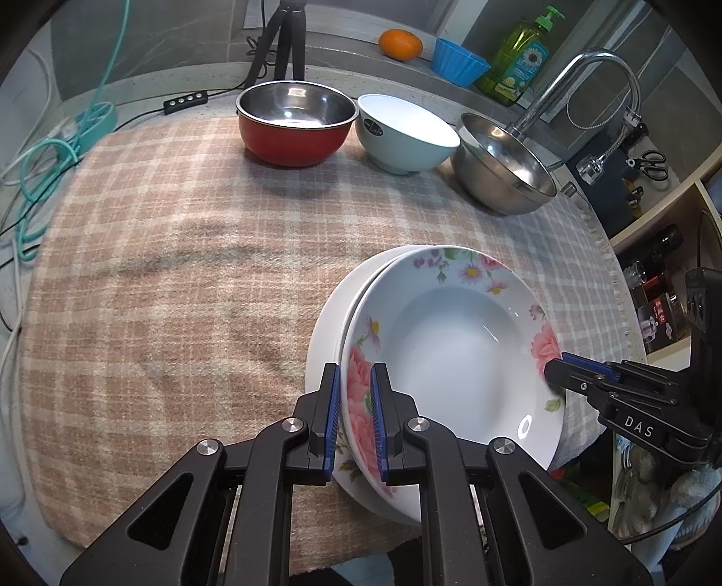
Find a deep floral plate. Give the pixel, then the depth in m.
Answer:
[451, 352], 0.178 m

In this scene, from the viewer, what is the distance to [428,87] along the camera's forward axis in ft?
1.240

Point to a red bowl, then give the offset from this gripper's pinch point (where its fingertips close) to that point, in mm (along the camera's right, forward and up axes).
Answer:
[293,135], offset (-47, 49, 159)

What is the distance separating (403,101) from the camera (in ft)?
0.843

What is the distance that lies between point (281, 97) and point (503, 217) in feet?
0.962

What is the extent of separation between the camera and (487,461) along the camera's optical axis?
0.063 meters

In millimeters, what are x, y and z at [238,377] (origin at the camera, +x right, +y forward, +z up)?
(-74, 157, -49)

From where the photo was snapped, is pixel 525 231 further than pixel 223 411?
Yes

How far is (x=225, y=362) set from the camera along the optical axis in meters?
0.158

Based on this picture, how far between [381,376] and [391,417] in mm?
27

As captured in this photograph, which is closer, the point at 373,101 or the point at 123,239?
the point at 123,239

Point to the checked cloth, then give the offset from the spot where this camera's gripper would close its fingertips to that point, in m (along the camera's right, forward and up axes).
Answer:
[180,270], offset (-0.126, 0.039, 0.055)

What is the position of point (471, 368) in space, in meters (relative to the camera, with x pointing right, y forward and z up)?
(0.081, 0.179, -0.049)

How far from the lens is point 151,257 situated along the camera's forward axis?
163 mm

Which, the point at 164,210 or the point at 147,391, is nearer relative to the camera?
the point at 147,391

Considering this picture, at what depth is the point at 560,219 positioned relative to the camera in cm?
37.9

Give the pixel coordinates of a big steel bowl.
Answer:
(501, 176)

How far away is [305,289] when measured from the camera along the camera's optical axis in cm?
19.3

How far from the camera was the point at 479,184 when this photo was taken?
255 millimetres

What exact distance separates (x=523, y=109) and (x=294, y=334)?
0.751 metres

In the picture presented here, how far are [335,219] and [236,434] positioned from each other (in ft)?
0.578

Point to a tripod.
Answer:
(284, 42)

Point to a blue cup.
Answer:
(458, 67)
